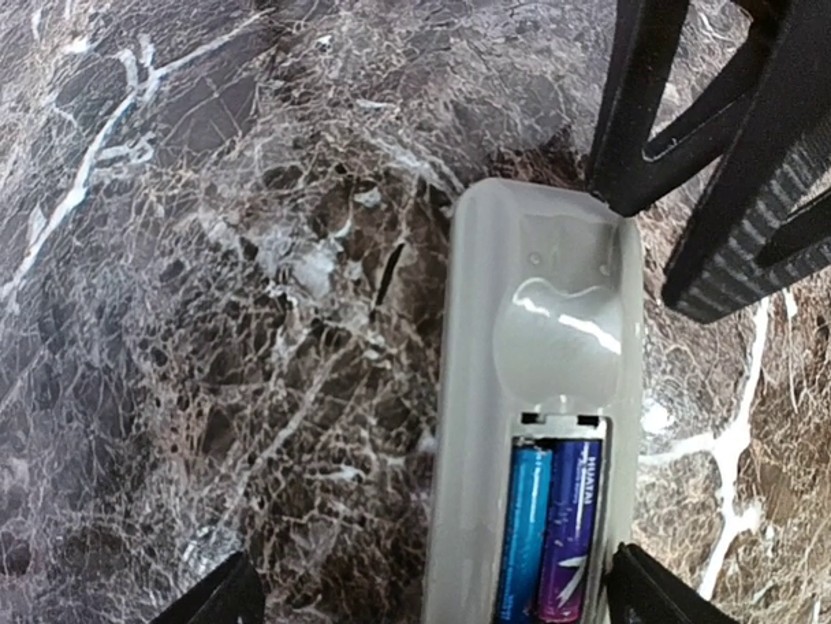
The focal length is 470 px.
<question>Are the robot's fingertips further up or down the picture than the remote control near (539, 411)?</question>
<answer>The robot's fingertips are further down in the picture.</answer>
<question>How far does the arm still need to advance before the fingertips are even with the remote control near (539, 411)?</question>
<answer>0.018 m along the approach axis.</answer>
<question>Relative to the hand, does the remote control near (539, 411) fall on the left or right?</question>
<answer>From what I can see, right.</answer>
